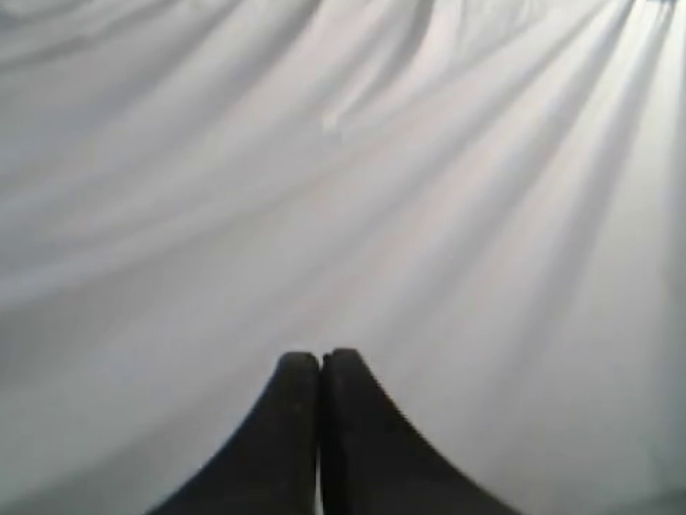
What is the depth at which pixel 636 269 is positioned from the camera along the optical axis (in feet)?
3.436

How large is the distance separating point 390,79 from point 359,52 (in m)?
0.060

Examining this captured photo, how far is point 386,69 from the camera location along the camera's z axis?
1.022 m

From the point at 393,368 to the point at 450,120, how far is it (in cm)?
36.5

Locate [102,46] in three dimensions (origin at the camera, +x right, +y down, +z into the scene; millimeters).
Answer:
(-336, -294, 967)

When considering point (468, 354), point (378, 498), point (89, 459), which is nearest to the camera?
point (378, 498)

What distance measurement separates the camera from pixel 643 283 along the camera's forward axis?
104.8 centimetres

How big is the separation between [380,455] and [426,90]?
0.983 meters

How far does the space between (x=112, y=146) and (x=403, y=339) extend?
1.600 feet

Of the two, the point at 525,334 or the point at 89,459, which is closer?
the point at 89,459

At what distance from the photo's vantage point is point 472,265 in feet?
3.325

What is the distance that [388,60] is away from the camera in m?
1.023

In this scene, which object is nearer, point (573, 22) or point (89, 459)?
point (89, 459)

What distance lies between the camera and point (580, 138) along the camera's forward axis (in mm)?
1052

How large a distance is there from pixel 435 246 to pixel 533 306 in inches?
6.48

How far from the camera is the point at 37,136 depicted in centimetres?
93.9

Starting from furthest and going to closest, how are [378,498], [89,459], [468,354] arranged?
1. [468,354]
2. [89,459]
3. [378,498]

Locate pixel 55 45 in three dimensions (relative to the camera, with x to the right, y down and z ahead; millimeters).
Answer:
(-397, -292, 954)

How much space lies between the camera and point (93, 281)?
0.944 metres

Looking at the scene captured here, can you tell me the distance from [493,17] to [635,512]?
2.408 feet

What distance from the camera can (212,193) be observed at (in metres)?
0.965

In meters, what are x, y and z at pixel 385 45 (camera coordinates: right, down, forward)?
(0.061, -0.310, 1.024)
